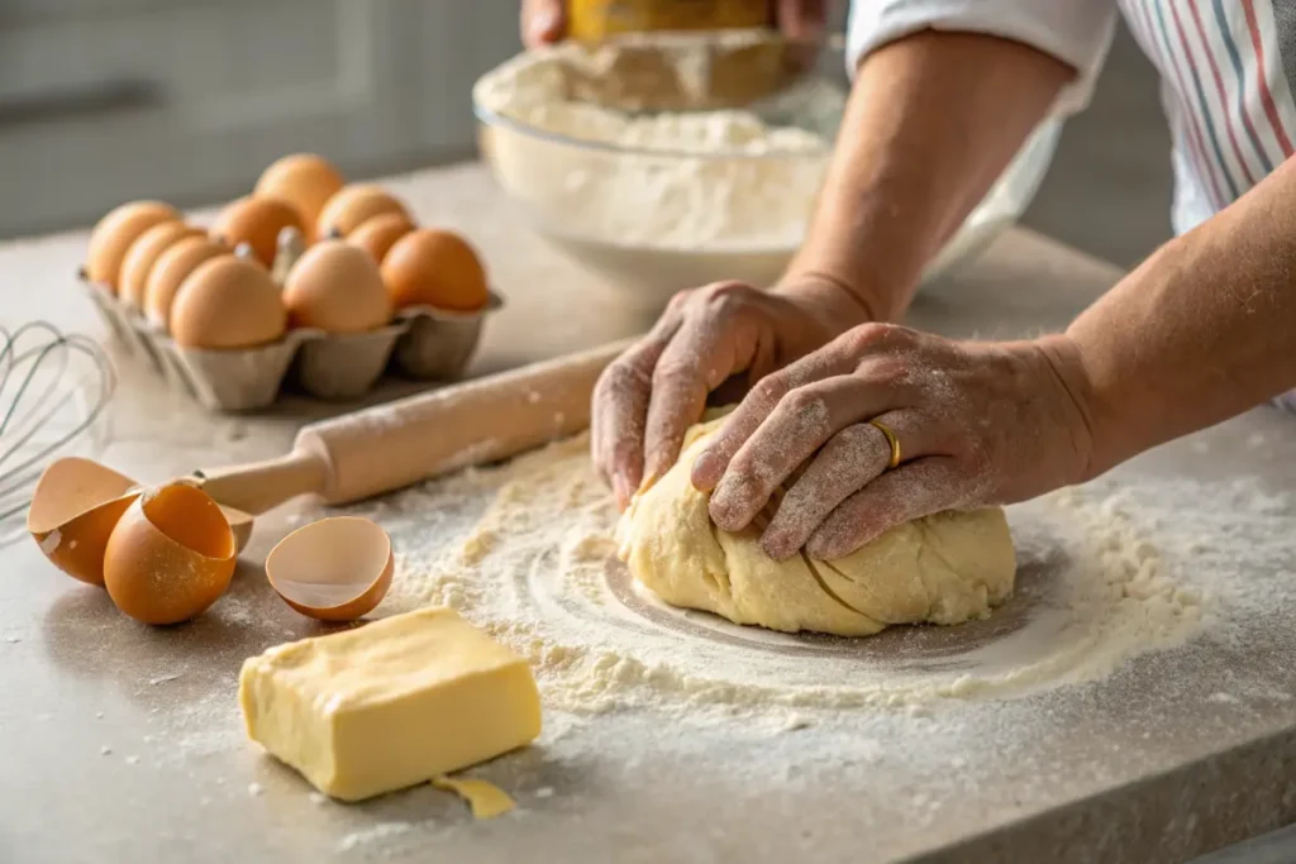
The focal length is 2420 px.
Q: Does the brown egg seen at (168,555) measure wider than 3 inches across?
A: no
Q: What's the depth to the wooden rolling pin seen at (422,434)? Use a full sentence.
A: In camera coordinates, the wooden rolling pin seen at (422,434) has a depth of 962 millimetres.
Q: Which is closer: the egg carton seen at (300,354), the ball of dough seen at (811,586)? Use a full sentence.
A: Comparing the egg carton seen at (300,354) with the ball of dough seen at (811,586), the nearer to the camera is the ball of dough.
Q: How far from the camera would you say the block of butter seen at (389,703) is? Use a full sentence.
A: In camera coordinates, the block of butter seen at (389,703) has a depth of 760 millimetres.
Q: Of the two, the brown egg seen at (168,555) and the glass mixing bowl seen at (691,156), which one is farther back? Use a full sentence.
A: Between the brown egg seen at (168,555) and the glass mixing bowl seen at (691,156), the greater distance from the camera belongs to the glass mixing bowl.
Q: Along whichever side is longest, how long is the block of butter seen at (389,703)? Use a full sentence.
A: At its longest, the block of butter seen at (389,703) measures roughly 94 millimetres.
